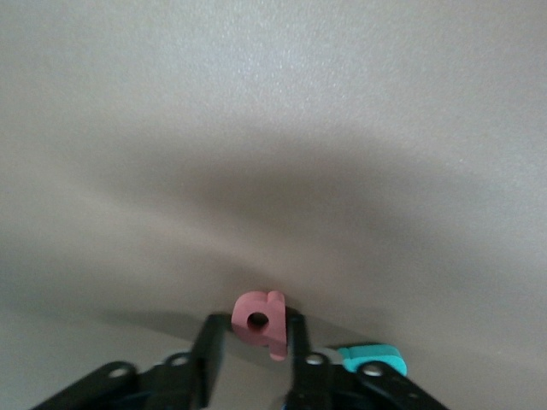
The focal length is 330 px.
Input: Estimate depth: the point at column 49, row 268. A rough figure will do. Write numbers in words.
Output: one hundred fifty-four millimetres
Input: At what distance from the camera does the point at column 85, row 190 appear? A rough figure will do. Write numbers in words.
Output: one hundred forty-three millimetres
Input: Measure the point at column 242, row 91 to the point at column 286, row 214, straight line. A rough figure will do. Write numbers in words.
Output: fifty-four millimetres
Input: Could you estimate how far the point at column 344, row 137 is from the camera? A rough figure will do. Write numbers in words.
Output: one hundred thirty-four millimetres
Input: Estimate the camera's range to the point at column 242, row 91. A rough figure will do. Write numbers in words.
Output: one hundred thirty millimetres
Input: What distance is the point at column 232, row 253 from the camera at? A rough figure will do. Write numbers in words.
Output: one hundred fifty millimetres
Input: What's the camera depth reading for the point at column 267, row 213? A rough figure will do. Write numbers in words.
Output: one hundred forty-four millimetres
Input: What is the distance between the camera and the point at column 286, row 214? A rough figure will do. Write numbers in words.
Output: one hundred forty-four millimetres
